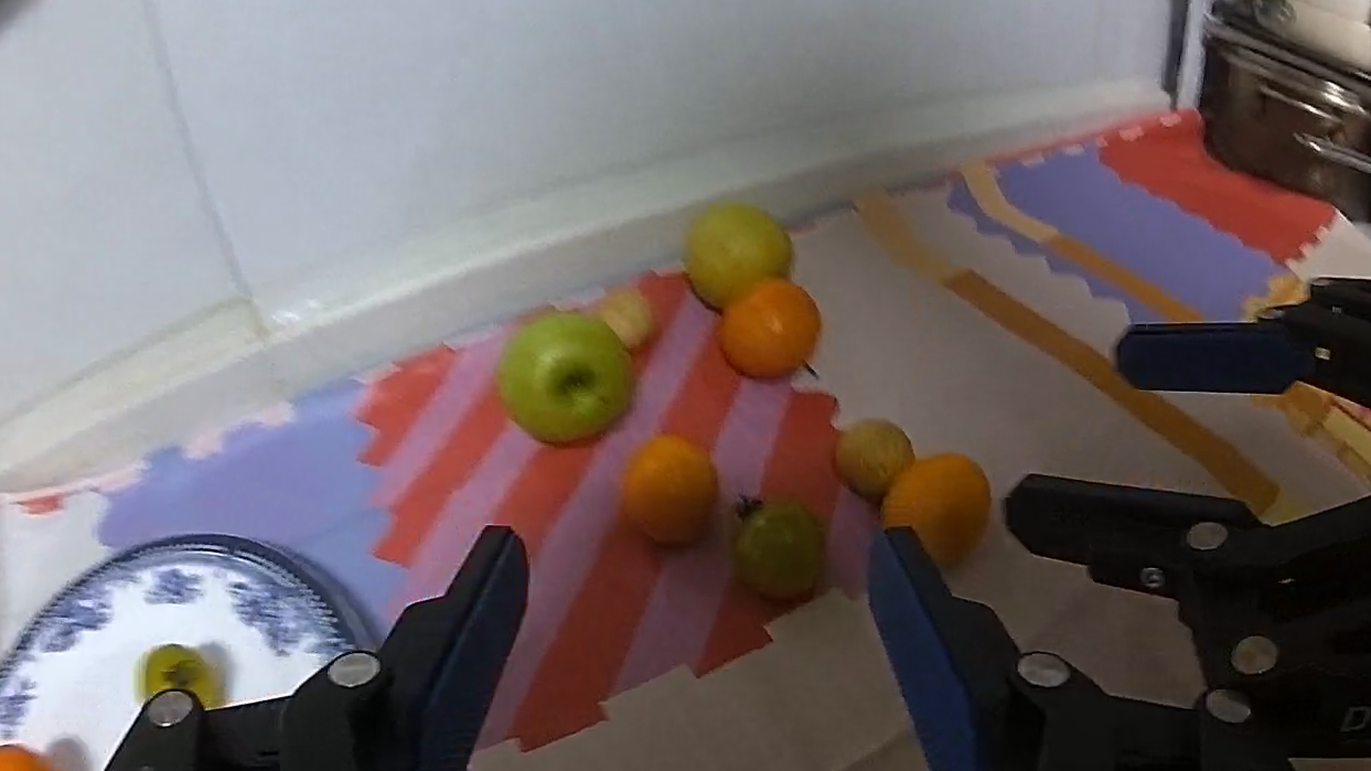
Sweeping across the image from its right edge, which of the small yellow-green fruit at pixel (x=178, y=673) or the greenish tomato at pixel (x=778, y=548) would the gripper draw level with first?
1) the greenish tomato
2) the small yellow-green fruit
1
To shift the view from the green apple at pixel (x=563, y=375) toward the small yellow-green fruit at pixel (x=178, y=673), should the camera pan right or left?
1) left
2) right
1
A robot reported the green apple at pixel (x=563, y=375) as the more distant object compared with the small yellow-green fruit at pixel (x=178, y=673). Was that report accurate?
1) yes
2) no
1
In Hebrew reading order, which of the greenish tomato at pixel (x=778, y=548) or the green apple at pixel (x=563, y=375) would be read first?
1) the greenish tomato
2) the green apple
1
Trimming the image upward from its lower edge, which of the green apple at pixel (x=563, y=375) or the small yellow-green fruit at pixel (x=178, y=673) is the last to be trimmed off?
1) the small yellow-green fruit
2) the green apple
2
